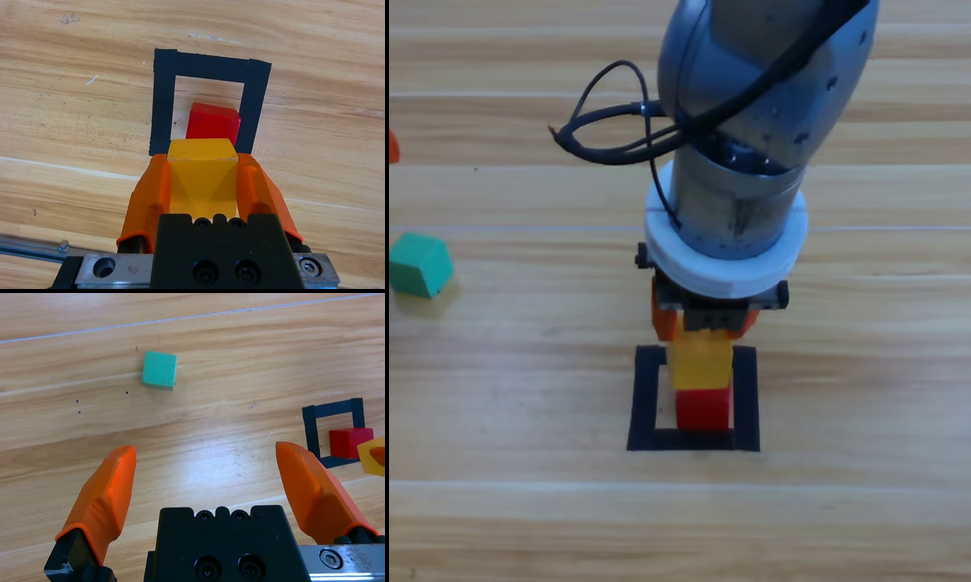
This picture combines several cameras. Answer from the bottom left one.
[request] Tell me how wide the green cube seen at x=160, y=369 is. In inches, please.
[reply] About 1.7in
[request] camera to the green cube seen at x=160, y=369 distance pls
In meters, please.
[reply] About 0.297m
